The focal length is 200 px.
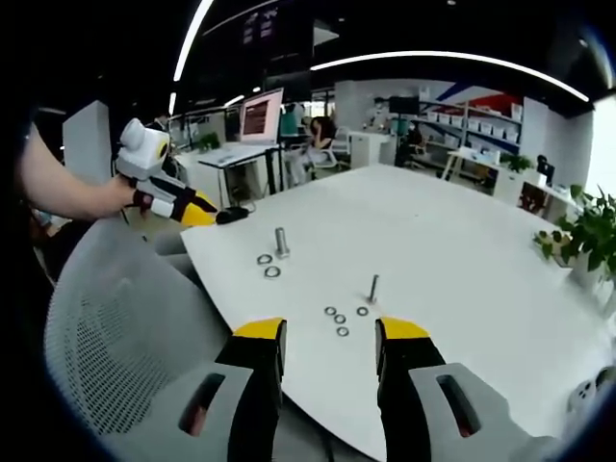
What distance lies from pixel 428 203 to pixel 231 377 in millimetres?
772

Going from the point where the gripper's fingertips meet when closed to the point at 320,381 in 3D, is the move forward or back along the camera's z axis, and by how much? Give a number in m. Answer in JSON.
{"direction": "forward", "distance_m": 0.077}

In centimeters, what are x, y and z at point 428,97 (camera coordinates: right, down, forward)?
(273.0, -340.3, 390.4)

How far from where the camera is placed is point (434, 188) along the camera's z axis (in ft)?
2.763

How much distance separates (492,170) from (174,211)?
14.881ft

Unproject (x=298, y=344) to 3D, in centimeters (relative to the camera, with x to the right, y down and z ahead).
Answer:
(-3.4, 16.3, 25.6)

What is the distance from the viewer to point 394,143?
3.512 metres

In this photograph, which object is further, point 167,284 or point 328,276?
point 328,276

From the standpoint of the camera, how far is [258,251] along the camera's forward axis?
449 millimetres

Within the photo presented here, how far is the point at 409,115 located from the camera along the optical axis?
172.23 inches

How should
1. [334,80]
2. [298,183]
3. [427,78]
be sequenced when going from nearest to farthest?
[298,183]
[427,78]
[334,80]

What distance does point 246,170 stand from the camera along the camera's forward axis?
7.471ft

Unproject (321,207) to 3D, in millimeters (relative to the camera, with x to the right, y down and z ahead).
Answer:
(-2, -71, 647)

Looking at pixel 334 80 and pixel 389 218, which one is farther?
pixel 334 80

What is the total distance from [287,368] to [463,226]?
2.004ft

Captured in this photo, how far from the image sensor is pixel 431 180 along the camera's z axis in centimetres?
95.2

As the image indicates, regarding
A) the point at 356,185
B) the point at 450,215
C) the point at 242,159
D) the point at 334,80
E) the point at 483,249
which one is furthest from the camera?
the point at 334,80

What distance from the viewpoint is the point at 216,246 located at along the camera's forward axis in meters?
0.464

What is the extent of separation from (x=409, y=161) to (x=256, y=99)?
391.9 centimetres

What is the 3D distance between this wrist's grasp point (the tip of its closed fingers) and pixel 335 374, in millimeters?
157

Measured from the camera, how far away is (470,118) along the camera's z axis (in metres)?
3.310

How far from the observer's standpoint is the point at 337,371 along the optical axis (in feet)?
0.714

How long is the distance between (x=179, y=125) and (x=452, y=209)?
5870 millimetres

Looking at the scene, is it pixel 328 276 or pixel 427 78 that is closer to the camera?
pixel 328 276

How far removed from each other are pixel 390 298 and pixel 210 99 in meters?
6.128

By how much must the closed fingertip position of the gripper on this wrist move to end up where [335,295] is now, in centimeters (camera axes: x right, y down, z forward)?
(1.0, 5.7, 21.0)

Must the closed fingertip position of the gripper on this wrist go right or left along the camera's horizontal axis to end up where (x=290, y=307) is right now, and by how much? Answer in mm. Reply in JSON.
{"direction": "left", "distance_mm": 65}
